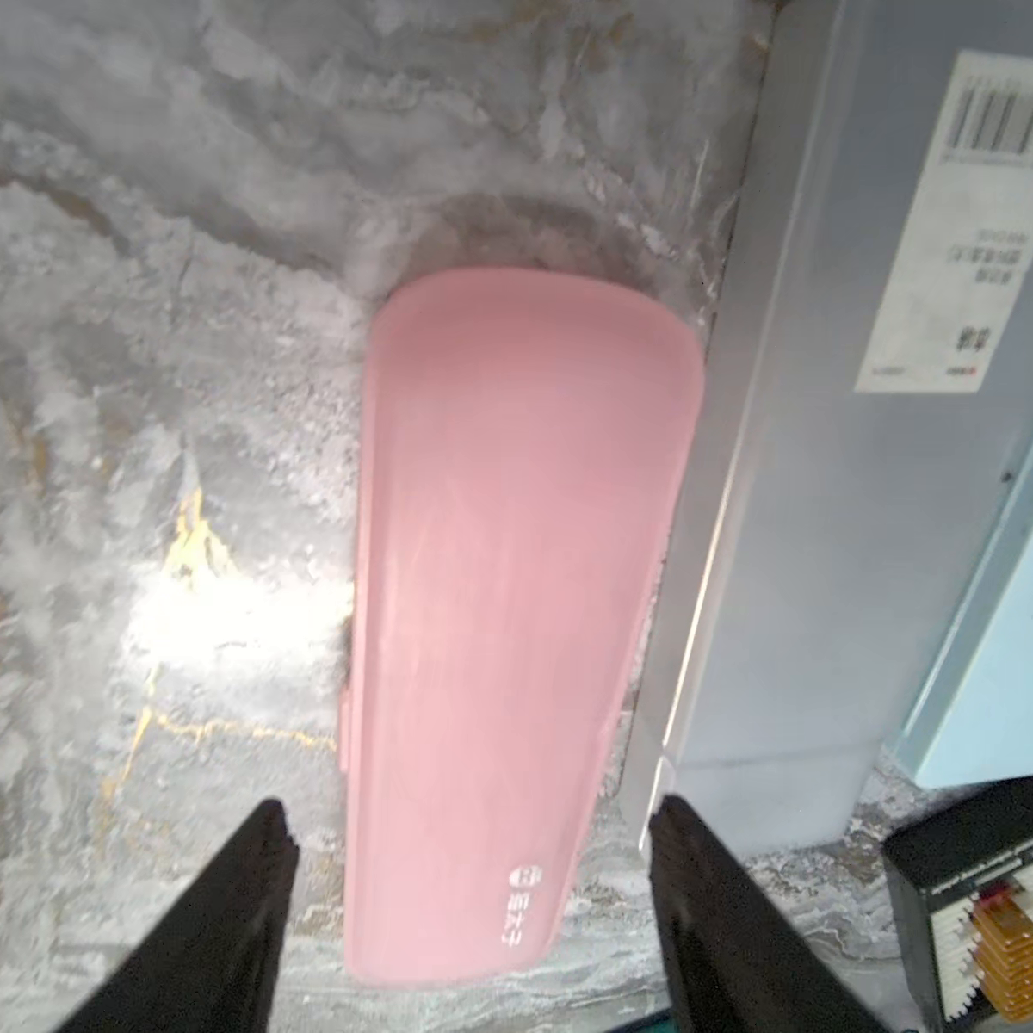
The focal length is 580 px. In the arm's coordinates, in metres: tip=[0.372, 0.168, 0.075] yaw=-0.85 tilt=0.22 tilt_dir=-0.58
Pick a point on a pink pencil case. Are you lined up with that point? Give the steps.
Pink pencil case: at (515, 581)
Spot straight below the gripper: (440, 653)
Gap right in the image ≈ 0.018 m
Gap up in the image ≈ 0.017 m
Image right, in the arm's axes = (cos(yaw), sin(yaw)) = (cos(-0.85), sin(-0.85)) = (0.660, -0.751)
Image up, in the arm's axes = (-sin(yaw), cos(yaw)) = (0.751, 0.660)
Move = gap right × image right + gap up × image up = 0.018 × (0.660, -0.751) + 0.017 × (0.751, 0.660) = (0.025, -0.002) m
Goal = tip + move = (0.372, 0.168) + (0.025, -0.002) = (0.397, 0.166) m
Distance to move = √(0.025² + (-0.002)²) = 0.025 m
Lined up (within 0.02 m)? 0.025 ≥ 0.02, so no
